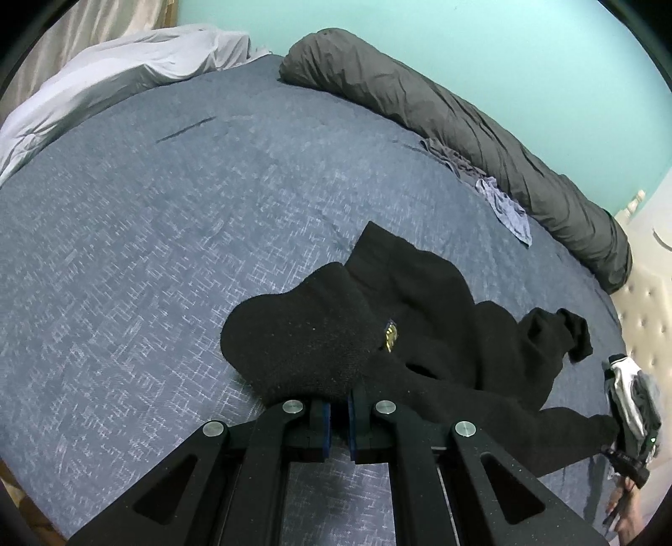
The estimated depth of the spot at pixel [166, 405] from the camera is 15.9 centimeters.
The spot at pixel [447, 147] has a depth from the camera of 67.1 centimeters.
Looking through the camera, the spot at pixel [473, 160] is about 67.5 centimeters away.
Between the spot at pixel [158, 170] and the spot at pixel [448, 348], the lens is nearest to the spot at pixel [448, 348].
